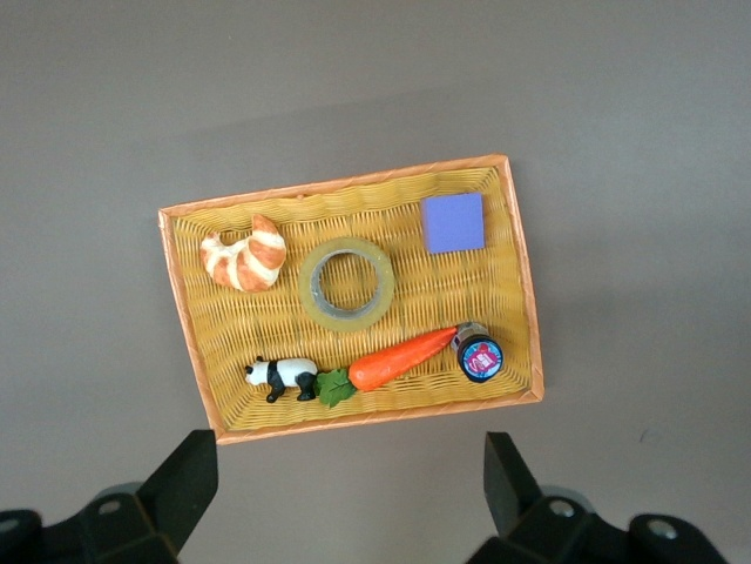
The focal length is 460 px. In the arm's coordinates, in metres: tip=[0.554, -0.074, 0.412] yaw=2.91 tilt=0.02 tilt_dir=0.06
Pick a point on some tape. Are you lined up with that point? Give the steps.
Tape: pixel (330, 316)
Where the gripper would land: (378, 310)
Error right in the image: about -0.056 m
Error up in the image: about -0.006 m
Image right, in the arm's axes = (cos(yaw), sin(yaw)) = (cos(2.91), sin(2.91)) = (-0.973, 0.230)
Image up, in the arm's axes = (-sin(yaw), cos(yaw)) = (-0.230, -0.973)
Move = error right * image right + error up * image up = -0.056 * (-0.973, 0.230) + (-0.006) * (-0.230, -0.973) = (0.056, -0.007) m
Goal = tip + move = (0.554, -0.074) + (0.056, -0.007) = (0.610, -0.081) m
Distance to move = sqrt(0.056^2 + (-0.007)^2) = 0.056 m
Lined up (within 0.02 m)? 0.056 >= 0.02, so no
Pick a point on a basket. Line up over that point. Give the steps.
Basket: pixel (484, 287)
Where the gripper would land: (378, 310)
Error right in the image: about 0.130 m
Error up in the image: about 0.021 m
Image right, in the arm's axes = (cos(yaw), sin(yaw)) = (cos(2.91), sin(2.91)) = (-0.973, 0.230)
Image up, in the arm's axes = (-sin(yaw), cos(yaw)) = (-0.230, -0.973)
Move = error right * image right + error up * image up = 0.130 * (-0.973, 0.230) + 0.021 * (-0.230, -0.973) = (-0.131, 0.009) m
Goal = tip + move = (0.554, -0.074) + (-0.131, 0.009) = (0.423, -0.065) m
Distance to move = sqrt((-0.131)^2 + 0.009^2) = 0.131 m
Lined up before the move (within 0.02 m)? 0.131 >= 0.02, so no
